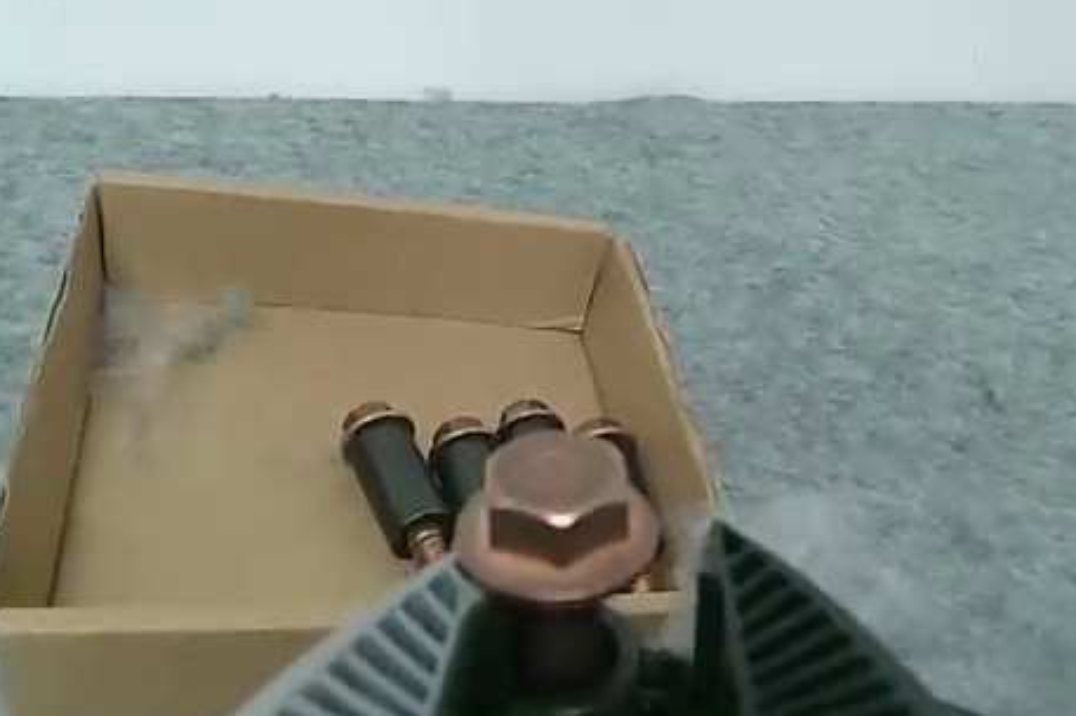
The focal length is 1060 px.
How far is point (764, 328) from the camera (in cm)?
41.7
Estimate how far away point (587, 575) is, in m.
0.11
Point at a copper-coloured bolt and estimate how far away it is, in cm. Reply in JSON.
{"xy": [554, 533], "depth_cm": 10.9}
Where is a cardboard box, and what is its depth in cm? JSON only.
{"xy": [173, 557], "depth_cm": 27.8}
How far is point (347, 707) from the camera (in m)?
0.10
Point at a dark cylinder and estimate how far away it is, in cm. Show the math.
Location: (382, 451)
Edges: (368, 498), (426, 468)
Apparent size = √((426 − 368)² + (498 − 468)²) = 65 px
Physical size ≈ 1.8 cm
Distance = focal length × physical size / apparent size = 1060 × 1.8 / 65 = 29.4 cm
